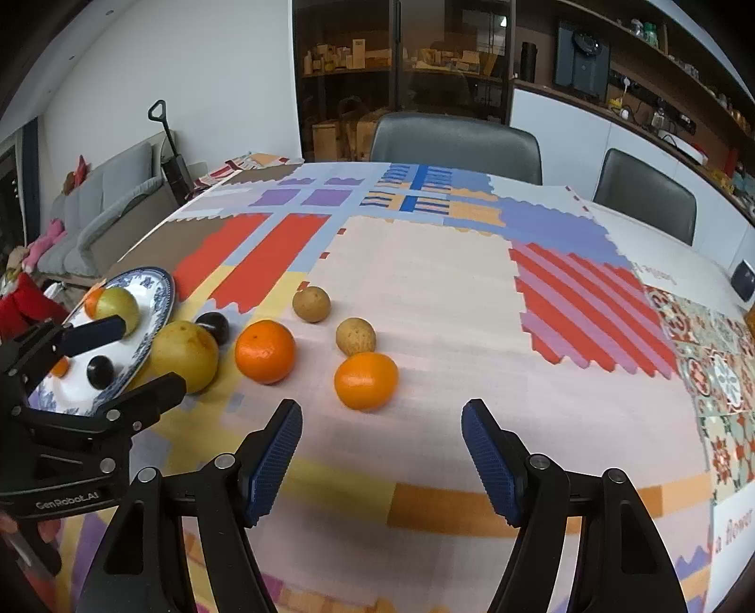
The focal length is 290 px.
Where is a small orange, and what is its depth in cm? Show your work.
Position in the image: (265, 348)
Opposite edges: (265, 319), (265, 384)
Apparent size = 384 - 319 = 65 px
Physical size ≈ 3.8 cm
Depth = focal length × physical size / apparent size = 290 × 3.8 / 65 = 17.0 cm
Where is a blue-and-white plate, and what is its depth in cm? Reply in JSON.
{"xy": [135, 348], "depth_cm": 18.3}
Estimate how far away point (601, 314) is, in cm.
22.0
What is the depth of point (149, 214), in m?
1.334
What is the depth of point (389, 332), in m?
0.206
